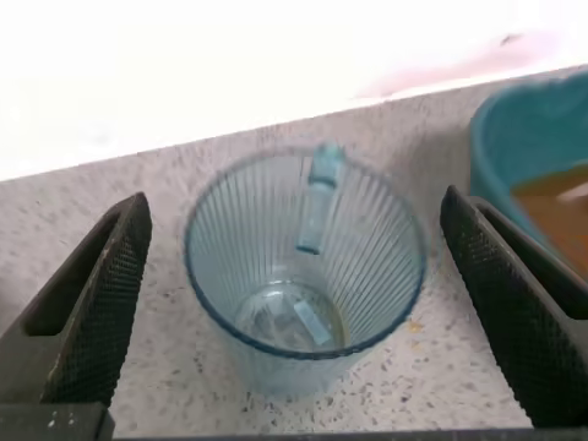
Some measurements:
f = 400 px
> depth of the cup at pixel column 305, row 288
1: 239 mm
2: 123 mm
1
> Compare the depth of the spot at pixel column 524, row 179 and the spot at pixel column 5, row 251. Which is farther?
1: the spot at pixel column 5, row 251
2: the spot at pixel column 524, row 179
2
> Pick the farther one: the spot at pixel column 534, row 297 or the spot at pixel column 444, row 289.
1: the spot at pixel column 534, row 297
2: the spot at pixel column 444, row 289
2
> At what distance from the camera does the spot at pixel column 355, row 142 appear?
1: 318 mm
2: 537 mm
1
> If I'm looking through this camera, how far away is the spot at pixel column 60, row 206?
1: 128 mm
2: 263 mm
2
> Tell me if the spot at pixel column 7, row 169 is nearer to the camera than 400 mm.
1: No
2: Yes
2
> How much distance lies between the spot at pixel column 524, row 179 and the cup at pixel column 305, row 288, point to point?
1: 82 mm
2: 179 mm
2
